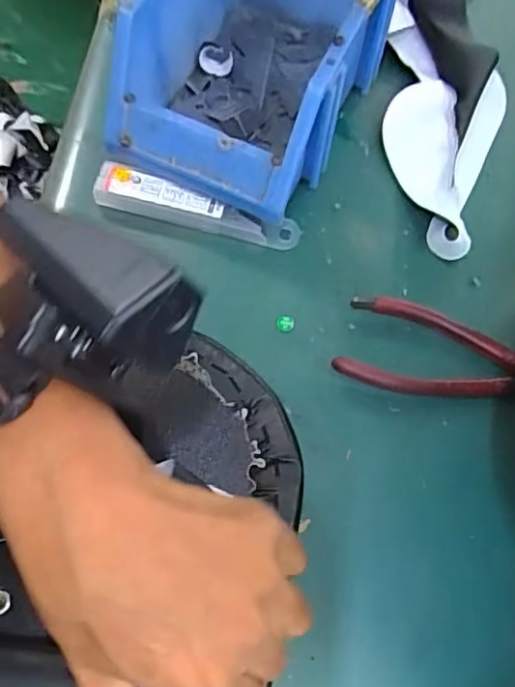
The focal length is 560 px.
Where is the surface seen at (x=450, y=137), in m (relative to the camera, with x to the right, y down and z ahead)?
(0.129, -0.126, 0.428)

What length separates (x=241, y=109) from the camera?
16.89 inches

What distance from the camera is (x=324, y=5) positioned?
0.456 m

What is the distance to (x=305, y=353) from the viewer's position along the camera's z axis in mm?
347

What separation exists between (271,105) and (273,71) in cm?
2.9

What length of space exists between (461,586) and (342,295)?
0.186 metres

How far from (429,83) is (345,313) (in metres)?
0.186

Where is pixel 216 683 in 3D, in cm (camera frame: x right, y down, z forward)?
(-1.3, 11.0, 15.9)

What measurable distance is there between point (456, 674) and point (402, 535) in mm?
76

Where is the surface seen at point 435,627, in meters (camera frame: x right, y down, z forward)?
(0.093, 0.148, 0.264)

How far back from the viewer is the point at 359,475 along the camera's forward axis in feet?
1.018

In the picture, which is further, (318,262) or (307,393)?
(318,262)

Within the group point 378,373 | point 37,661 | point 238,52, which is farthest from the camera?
point 238,52

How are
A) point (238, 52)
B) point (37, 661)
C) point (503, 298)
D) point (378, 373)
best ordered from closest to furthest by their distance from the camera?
point (37, 661) → point (378, 373) → point (503, 298) → point (238, 52)

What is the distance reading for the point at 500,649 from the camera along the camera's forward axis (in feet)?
0.841

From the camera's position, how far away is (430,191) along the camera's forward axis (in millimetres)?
400

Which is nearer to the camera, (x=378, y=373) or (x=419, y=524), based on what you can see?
(x=419, y=524)

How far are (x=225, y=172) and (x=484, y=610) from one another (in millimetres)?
286

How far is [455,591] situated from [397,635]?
3.9 centimetres

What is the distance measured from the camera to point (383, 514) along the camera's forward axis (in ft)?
0.980

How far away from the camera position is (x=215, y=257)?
380 millimetres

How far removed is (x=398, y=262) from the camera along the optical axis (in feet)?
1.251

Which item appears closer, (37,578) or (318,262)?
(37,578)
